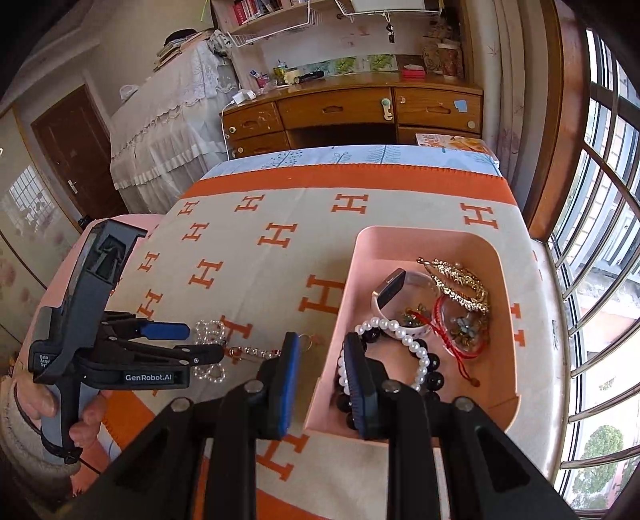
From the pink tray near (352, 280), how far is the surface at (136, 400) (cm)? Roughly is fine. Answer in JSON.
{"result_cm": 29}
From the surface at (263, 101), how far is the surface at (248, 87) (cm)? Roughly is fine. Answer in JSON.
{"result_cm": 40}
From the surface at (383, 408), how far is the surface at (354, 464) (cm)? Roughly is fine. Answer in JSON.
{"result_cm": 12}
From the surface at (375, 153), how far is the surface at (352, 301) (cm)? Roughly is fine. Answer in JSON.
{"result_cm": 34}
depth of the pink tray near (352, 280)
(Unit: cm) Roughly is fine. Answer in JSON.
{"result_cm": 20}
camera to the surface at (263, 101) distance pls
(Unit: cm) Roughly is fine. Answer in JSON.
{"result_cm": 86}
